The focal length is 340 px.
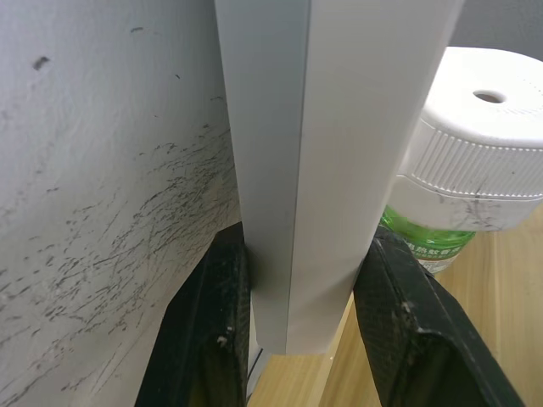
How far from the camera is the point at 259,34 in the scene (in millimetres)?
48

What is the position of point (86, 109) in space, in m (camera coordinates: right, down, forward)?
(-0.035, -0.017, 0.062)

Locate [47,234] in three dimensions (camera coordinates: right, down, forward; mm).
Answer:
(-44, 6, 65)

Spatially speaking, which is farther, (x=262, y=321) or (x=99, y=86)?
(x=262, y=321)

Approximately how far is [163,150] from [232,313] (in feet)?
0.141

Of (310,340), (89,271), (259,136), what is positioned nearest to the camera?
(259,136)

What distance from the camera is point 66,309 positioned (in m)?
0.076

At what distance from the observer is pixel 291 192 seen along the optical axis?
62 mm

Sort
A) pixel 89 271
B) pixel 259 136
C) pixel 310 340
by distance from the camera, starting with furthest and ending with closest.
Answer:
pixel 310 340, pixel 89 271, pixel 259 136

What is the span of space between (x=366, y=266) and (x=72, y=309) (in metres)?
0.069

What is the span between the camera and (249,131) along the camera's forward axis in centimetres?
5.7

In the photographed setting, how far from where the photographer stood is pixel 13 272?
6.1cm

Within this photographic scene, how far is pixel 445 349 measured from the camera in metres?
0.056

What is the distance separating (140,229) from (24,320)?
1.19 inches

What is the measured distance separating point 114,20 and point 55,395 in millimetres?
88

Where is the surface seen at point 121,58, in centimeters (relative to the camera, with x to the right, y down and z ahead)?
(-2.9, -2.8, 6.4)

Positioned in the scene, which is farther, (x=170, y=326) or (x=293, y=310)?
(x=293, y=310)

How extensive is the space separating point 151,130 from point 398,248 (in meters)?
0.061

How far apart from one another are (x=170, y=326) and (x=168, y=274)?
4.6 cm

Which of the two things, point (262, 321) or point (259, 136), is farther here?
point (262, 321)

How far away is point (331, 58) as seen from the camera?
0.048 metres

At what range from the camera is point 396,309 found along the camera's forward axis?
6.1 cm

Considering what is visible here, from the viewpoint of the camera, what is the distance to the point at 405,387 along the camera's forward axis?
6.3 centimetres
